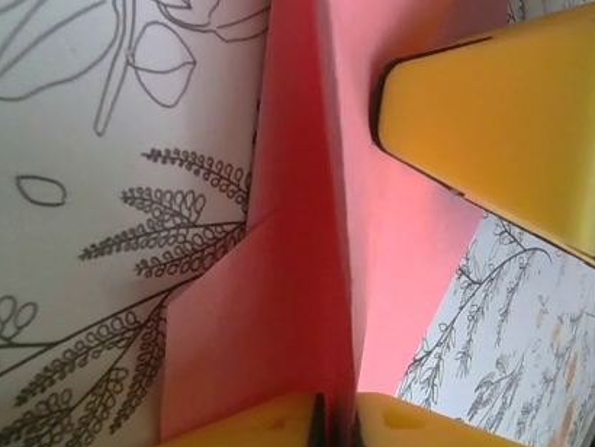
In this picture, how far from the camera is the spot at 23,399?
around 0.062 m
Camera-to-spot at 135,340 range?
around 0.072 m
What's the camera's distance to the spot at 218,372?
around 0.083 m
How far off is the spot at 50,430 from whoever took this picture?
around 0.065 m
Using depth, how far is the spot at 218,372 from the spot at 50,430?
around 0.025 m
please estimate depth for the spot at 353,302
around 0.106 m
